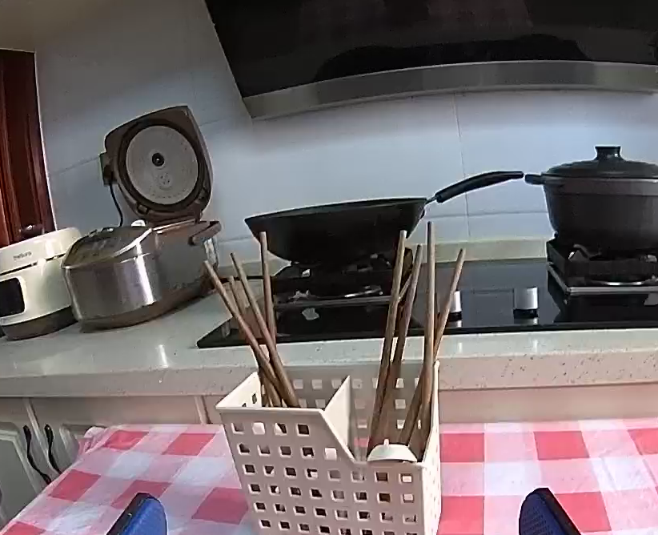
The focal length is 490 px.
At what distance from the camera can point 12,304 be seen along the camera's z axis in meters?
0.956

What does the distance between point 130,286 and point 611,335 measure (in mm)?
793

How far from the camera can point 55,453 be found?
74.5 cm

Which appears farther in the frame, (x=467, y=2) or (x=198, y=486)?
(x=467, y=2)

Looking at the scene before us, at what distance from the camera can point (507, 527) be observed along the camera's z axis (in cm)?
35.1

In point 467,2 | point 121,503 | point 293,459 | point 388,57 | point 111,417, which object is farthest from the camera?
point 388,57

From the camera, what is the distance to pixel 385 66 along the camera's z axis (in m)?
0.930

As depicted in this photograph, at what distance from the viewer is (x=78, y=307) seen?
89.7cm

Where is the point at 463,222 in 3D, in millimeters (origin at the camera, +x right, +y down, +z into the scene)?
(293, -106, 1066)

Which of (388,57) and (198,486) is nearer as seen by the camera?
(198,486)

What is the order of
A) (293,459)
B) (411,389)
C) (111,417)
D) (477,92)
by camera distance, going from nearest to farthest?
(293,459) < (411,389) < (111,417) < (477,92)

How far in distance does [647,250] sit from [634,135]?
0.422 m

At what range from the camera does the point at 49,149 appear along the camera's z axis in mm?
1320

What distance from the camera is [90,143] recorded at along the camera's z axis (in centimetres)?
127.4

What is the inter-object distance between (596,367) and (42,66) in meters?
1.600

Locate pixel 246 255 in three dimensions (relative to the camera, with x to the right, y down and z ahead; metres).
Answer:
(-0.203, -0.034, 1.211)

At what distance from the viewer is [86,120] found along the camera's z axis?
126.2cm

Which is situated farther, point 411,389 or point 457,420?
point 457,420

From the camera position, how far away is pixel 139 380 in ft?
2.059

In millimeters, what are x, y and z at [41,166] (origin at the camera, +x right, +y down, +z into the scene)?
(-865, -349, 1309)

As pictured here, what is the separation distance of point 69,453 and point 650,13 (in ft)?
4.411

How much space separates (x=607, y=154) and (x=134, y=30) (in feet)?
3.813

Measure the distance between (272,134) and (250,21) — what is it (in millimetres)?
300
